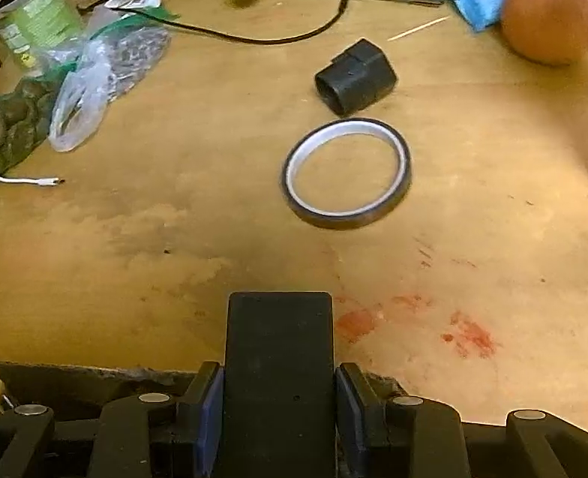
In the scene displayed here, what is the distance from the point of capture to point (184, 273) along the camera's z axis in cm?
36.6

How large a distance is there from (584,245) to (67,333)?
341 mm

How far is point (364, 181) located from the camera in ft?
1.21

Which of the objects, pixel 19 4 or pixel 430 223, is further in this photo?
pixel 19 4

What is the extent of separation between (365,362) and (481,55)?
273mm

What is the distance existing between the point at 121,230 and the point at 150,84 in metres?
0.17

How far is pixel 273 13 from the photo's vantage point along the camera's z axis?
529mm

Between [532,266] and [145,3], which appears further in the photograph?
[145,3]

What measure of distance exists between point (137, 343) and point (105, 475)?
286mm

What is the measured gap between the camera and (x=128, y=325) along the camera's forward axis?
0.35 metres

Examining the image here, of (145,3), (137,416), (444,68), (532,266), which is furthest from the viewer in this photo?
(145,3)

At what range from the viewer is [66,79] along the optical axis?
49.6cm

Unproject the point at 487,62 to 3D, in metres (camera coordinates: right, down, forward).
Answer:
(0.154, -0.142, 0.415)

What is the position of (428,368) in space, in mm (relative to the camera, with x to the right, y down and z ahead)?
(72, 68, 287)

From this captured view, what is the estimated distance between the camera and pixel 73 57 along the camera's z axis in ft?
1.77

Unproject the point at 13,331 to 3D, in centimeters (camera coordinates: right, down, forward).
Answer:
(-20.8, 6.7, 37.5)

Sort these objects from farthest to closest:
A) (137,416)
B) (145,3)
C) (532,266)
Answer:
(145,3), (532,266), (137,416)

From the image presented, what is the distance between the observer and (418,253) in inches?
13.01

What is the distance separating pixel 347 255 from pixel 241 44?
26.7 centimetres

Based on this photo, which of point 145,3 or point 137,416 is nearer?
point 137,416

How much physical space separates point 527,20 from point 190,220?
289mm

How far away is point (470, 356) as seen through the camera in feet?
0.93

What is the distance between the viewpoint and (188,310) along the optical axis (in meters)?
0.35
